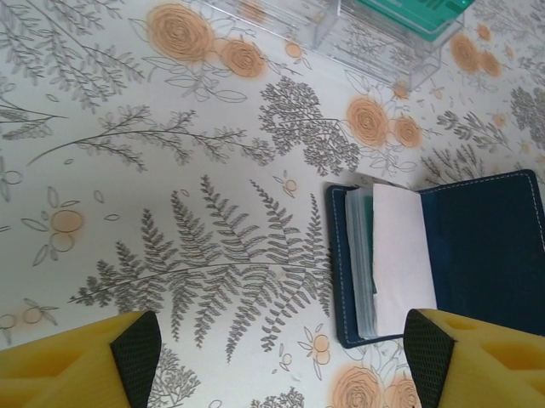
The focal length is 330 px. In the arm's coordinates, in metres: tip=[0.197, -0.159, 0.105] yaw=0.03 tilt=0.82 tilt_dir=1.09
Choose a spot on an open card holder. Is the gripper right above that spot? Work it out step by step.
Open card holder: at (485, 246)
Going straight down, the gripper lands at: (199, 308)
Gap right in the picture: about 0.172 m
Gap up in the picture: about 0.032 m
Picture right, in the arm's axes = (cos(yaw), sin(yaw)) = (cos(0.03), sin(0.03)) = (1.000, 0.030)
Picture up, in the arm's axes = (-sin(yaw), cos(yaw)) = (-0.030, 1.000)
Move = gap right * picture right + gap up * picture up = 0.172 * (1.000, 0.030) + 0.032 * (-0.030, 1.000) = (0.171, 0.037) m
Target = tip + move = (0.197, -0.159) + (0.171, 0.037) = (0.368, -0.122) m
Length of the move = sqrt(0.171^2 + 0.037^2) = 0.175 m
Lined up (within 0.02 m)? 0.175 >= 0.02, so no
